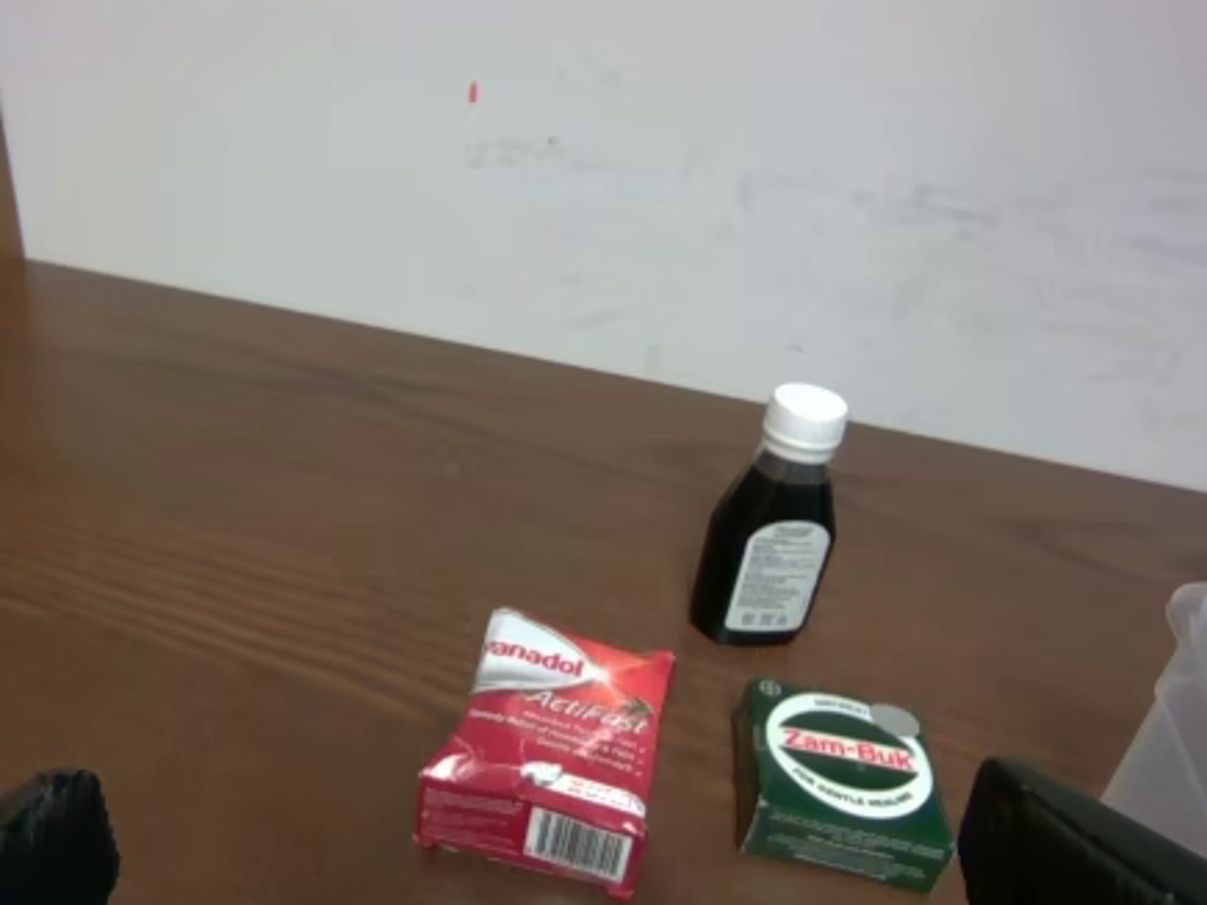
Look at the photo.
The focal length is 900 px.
<question>From the camera's perspective, is 'to the right of the red Panadol packet at pixel column 538, row 779' a wrong description of where the white cap at pixel column 806, row 410 is? Answer in JSON.</question>
<answer>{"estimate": "no"}</answer>
<question>If the red Panadol packet at pixel column 538, row 779 is going to bump into the white cap at pixel column 806, row 410 by moving sideways, it has to move which way in the picture, right or left? Answer in JSON.</question>
<answer>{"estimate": "right"}</answer>
